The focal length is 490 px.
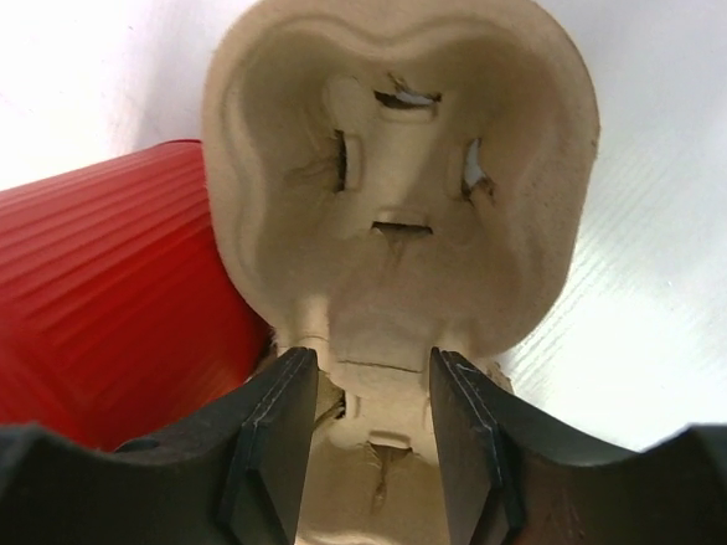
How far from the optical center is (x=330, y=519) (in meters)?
0.209

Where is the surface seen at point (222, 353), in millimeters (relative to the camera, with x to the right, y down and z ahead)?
(-46, 26, 160)

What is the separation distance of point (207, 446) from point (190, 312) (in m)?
0.083

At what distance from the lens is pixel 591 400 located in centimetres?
21.6

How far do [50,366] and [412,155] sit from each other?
4.88 inches

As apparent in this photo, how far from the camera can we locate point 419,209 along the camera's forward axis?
179 mm

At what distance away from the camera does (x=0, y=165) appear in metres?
0.251

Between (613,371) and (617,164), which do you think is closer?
(617,164)

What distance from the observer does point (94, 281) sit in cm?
12.5

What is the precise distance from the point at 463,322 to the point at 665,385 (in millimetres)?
115

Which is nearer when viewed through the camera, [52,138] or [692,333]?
[692,333]

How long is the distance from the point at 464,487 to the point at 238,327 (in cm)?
9.5

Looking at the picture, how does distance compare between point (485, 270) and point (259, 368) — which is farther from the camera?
point (259, 368)

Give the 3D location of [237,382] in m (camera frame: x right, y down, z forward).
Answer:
(-0.044, 0.039, 0.171)

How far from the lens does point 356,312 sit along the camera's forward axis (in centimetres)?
16.0

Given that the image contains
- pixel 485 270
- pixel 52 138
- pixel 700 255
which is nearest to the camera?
pixel 485 270

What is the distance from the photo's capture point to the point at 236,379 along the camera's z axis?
17.1 cm

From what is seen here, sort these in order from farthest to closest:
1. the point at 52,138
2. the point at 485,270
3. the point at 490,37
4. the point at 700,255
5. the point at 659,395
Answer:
the point at 52,138 > the point at 659,395 > the point at 700,255 > the point at 485,270 > the point at 490,37

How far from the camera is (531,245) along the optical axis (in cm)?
13.2

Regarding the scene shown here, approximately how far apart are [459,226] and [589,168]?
6.1 cm

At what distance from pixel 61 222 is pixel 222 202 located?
43 millimetres

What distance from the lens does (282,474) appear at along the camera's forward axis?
10.4 cm

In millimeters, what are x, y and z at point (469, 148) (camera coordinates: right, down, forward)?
(37, -44, 171)
